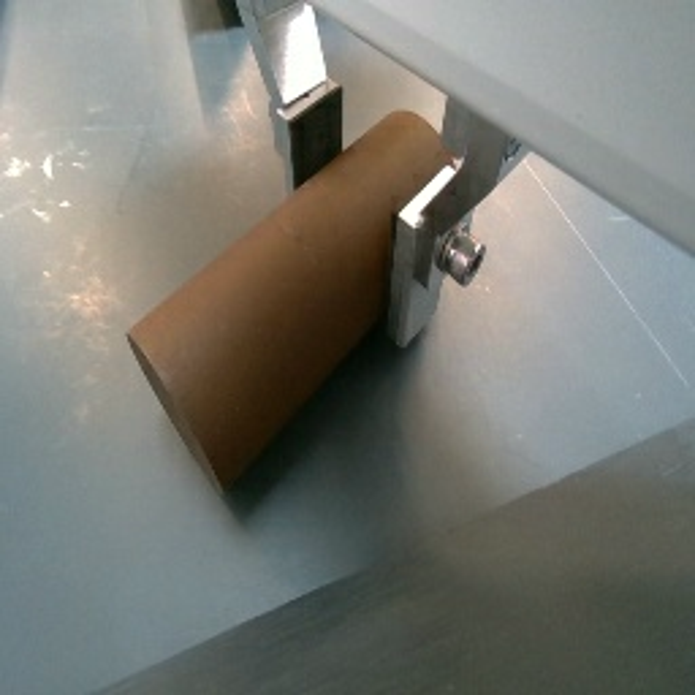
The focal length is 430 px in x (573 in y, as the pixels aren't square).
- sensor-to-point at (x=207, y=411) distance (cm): 11
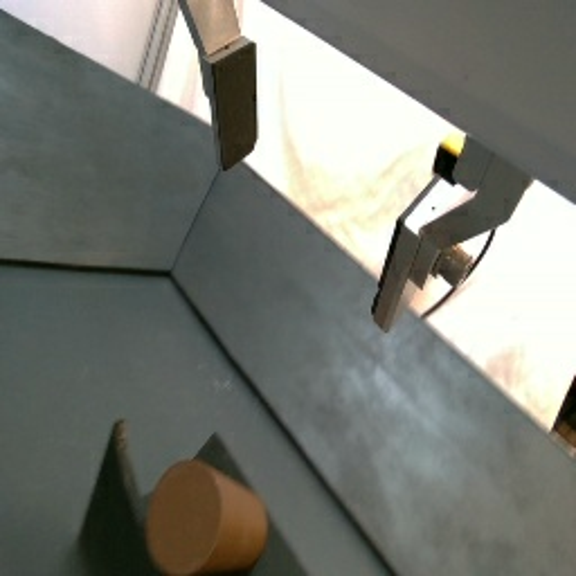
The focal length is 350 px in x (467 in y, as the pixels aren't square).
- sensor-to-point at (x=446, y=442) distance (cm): 38
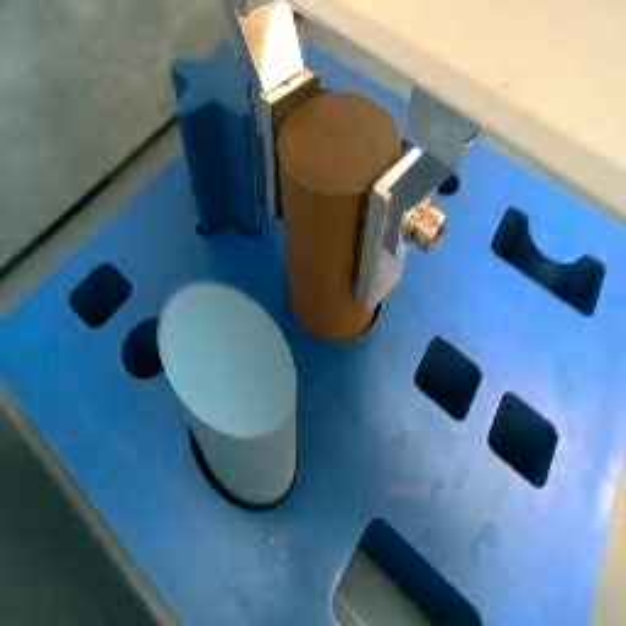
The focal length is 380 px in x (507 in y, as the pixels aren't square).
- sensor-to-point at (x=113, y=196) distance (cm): 27
